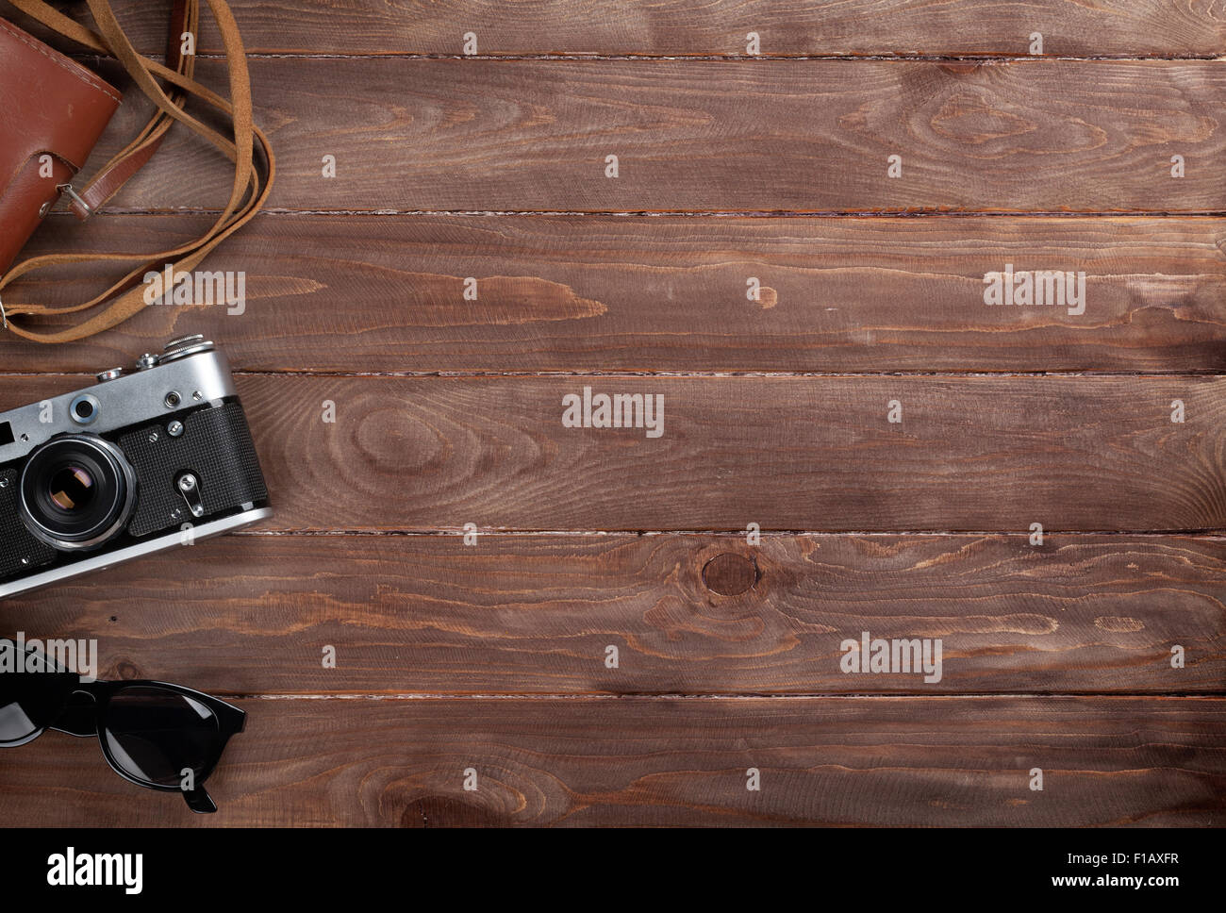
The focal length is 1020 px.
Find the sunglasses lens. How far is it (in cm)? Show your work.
Position in the image: (160, 734)
Edge pixels: (108, 717), (220, 753)
Apparent size = sqrt((220 - 108)^2 + (753 - 717)^2) = 118 px
Physical size ≈ 5.1 cm
Distance = focal length * physical size / apparent size = 1020 * 5.1 / 118 = 44.1 cm
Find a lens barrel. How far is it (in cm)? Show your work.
Position in the image: (76, 491)
Edge pixels: (29, 531), (123, 454)
Apparent size = sqrt((123 - 29)^2 + (531 - 454)^2) = 122 px
Physical size ≈ 5.0 cm
Distance = focal length * physical size / apparent size = 1020 * 5.0 / 122 = 41.8 cm
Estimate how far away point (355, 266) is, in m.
0.457
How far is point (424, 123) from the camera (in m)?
0.457
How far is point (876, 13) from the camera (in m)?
0.458
